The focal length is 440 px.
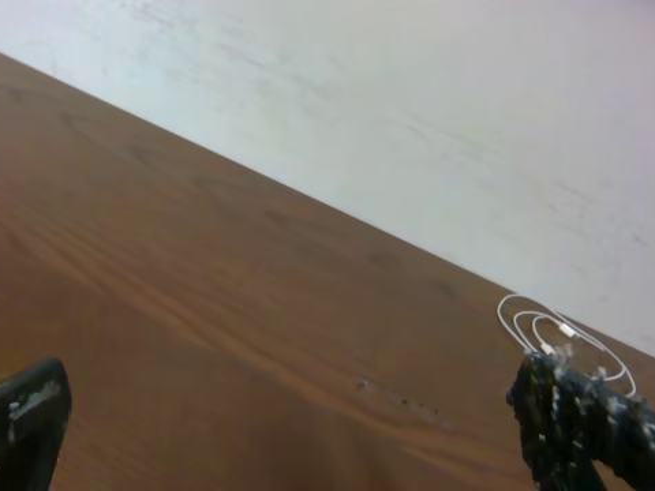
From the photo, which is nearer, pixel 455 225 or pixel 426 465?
pixel 426 465

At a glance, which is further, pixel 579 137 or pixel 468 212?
pixel 468 212

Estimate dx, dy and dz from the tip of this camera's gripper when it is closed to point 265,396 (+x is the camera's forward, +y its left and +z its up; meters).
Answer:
(0.217, 0.034, -0.072)

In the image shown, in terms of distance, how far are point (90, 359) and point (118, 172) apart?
274 millimetres

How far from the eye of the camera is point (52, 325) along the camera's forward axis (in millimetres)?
285

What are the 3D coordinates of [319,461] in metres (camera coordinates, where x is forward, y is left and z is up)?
(0.286, 0.005, -0.139)

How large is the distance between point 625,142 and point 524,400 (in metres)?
0.551

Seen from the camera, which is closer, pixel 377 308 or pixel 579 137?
pixel 377 308

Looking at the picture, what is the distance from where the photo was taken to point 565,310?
2.070 feet

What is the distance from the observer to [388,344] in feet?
1.372

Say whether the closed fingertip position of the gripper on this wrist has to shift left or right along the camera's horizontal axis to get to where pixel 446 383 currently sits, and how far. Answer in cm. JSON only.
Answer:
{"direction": "right", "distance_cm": 11.5}

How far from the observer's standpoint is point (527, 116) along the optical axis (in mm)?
543

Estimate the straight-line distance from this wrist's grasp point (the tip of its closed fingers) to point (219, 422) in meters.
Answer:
0.209

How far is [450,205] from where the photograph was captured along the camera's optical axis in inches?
23.75

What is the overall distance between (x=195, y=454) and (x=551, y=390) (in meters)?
0.227

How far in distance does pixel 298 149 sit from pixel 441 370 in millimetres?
348

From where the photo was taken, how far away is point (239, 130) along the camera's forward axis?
620mm

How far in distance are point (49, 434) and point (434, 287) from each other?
50.2 cm

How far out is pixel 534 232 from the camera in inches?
23.49

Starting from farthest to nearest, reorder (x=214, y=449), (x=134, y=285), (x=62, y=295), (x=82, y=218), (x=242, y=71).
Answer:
(x=242, y=71) → (x=82, y=218) → (x=134, y=285) → (x=62, y=295) → (x=214, y=449)

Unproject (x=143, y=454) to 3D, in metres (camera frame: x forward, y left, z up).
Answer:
(0.241, 0.104, -0.119)

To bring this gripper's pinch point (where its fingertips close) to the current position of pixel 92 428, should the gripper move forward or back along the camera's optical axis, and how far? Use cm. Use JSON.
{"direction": "forward", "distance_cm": 14.6}

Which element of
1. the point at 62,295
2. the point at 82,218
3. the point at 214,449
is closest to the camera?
the point at 214,449

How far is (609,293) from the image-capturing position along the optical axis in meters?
0.611

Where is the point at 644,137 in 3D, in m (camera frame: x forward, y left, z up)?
(0.530, -0.353, 0.122)

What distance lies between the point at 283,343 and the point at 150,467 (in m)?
0.147

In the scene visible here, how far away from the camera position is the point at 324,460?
28.8 centimetres
